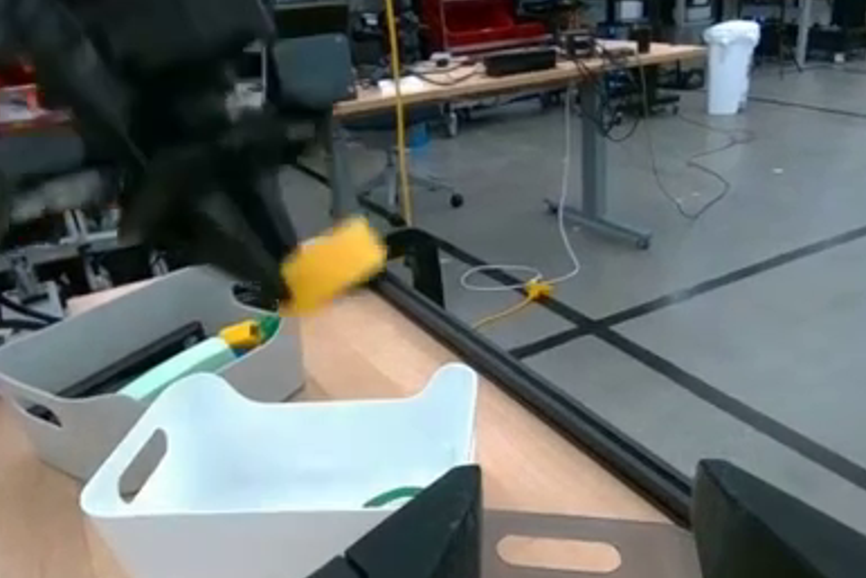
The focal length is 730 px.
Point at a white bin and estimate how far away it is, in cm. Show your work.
Pixel: (729, 37)
Endpoints: (732, 21), (732, 113)
Span in the image = 113 - 21 = 92 px
Actual span: about 60.9 cm
Distance = focal length * actual span / span in the image = 730 * 60.9 / 92 = 483.2 cm
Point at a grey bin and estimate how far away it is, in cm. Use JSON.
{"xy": [55, 354], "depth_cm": 53.9}
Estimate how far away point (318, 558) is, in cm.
36.0
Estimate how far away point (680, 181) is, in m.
3.952
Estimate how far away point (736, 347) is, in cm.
234.7
